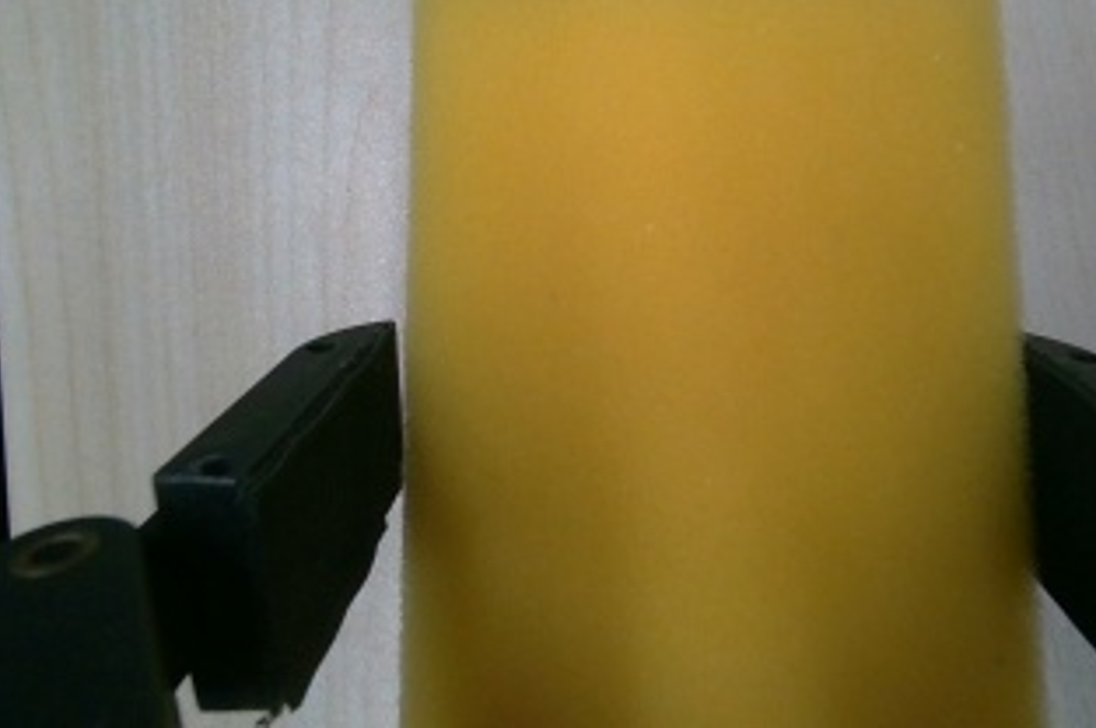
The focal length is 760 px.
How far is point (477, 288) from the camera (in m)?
0.076
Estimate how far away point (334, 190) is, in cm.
12.6
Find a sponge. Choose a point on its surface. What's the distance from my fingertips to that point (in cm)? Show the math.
Where the fingertips would meet: at (671, 351), depth: about 11.2 cm
Sponge: at (719, 344), depth: about 7.4 cm
Forward = object depth - fingertip depth = 7.4 - 11.2 = -3.8 cm
Right of the fingertips: about 0.2 cm
Down from the fingertips: about -0.3 cm
Distance = sqrt(forward^2 + right^2 + down^2) = sqrt((-3.8)^2 + 0.2^2 + (-0.3)^2) = 3.8 cm
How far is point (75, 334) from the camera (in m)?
0.125
